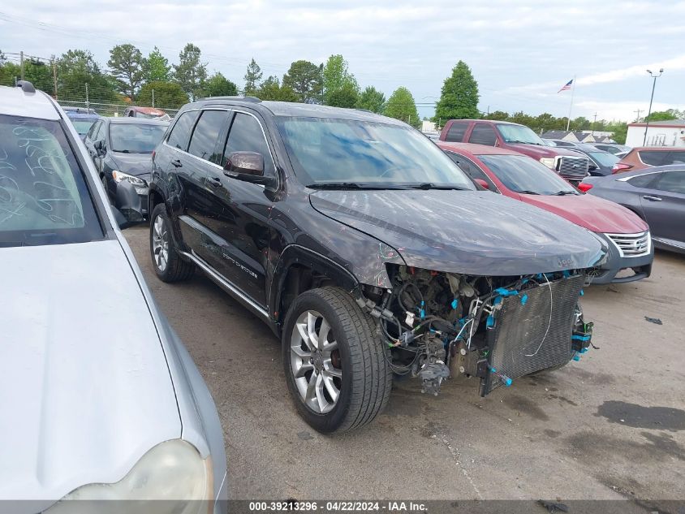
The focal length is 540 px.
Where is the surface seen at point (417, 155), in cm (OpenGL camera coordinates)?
(60, 81, -431)

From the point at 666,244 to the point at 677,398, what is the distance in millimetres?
5136

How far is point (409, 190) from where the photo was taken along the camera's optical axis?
3.73m

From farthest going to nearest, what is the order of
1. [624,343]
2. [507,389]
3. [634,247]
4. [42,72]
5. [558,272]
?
[42,72] > [634,247] > [624,343] > [507,389] > [558,272]

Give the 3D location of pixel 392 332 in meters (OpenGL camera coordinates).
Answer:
(0.29, -0.43, -3.08)

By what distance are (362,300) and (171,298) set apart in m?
3.02

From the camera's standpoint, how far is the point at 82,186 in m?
2.60

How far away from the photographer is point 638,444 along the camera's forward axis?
3.35 meters

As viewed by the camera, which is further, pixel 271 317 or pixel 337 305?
pixel 271 317

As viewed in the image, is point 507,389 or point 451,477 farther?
point 507,389

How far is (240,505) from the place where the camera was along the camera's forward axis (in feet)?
8.43

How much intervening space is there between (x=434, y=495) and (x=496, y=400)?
120 centimetres

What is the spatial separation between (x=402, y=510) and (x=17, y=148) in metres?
2.59

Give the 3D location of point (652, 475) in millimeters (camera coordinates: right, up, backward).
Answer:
(1749, -1230, -3033)

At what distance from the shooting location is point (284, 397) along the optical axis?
3578 mm

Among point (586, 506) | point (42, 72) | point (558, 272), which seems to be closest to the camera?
point (586, 506)

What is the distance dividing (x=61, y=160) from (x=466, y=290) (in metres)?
2.19

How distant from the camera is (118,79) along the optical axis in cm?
7847

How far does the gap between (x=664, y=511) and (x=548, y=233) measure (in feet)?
5.10

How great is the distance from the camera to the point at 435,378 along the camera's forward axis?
2.89 meters

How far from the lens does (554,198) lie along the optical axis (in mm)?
6666

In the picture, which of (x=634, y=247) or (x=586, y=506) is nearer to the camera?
(x=586, y=506)

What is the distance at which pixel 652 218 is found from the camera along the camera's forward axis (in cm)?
839
